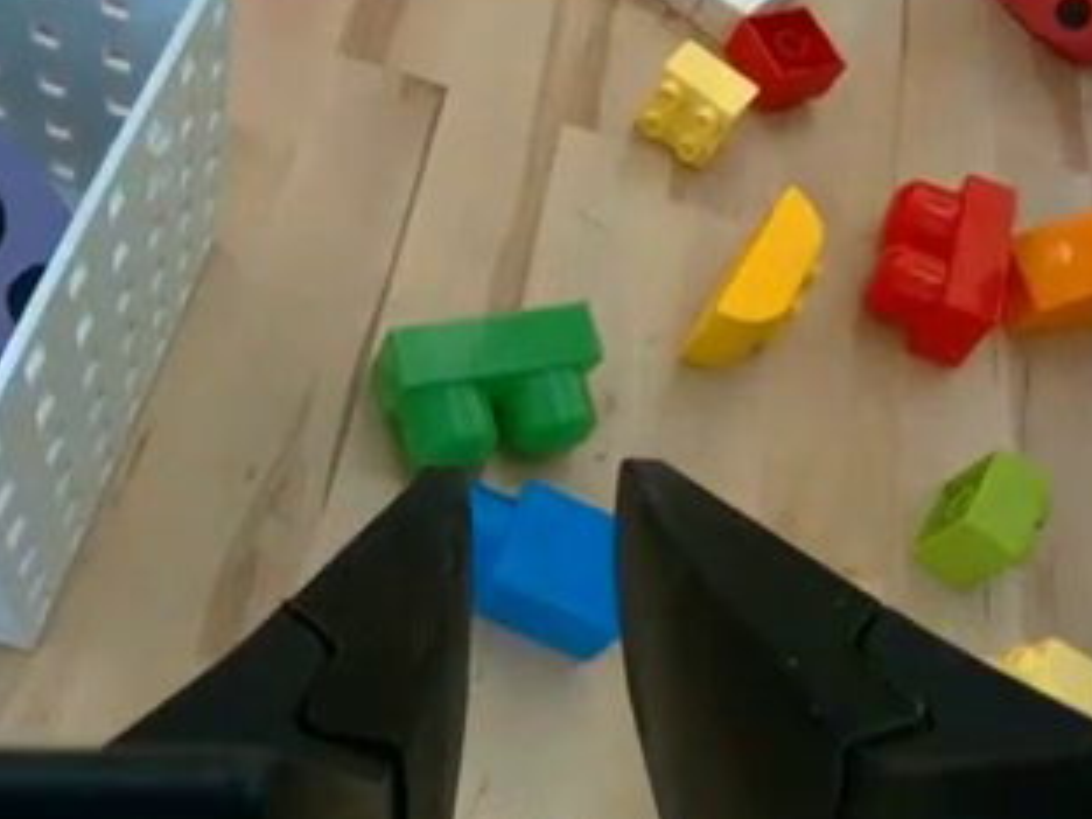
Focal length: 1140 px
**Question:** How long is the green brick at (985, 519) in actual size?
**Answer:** around 1.8 in

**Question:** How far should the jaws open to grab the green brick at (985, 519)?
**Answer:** around 1.2 in

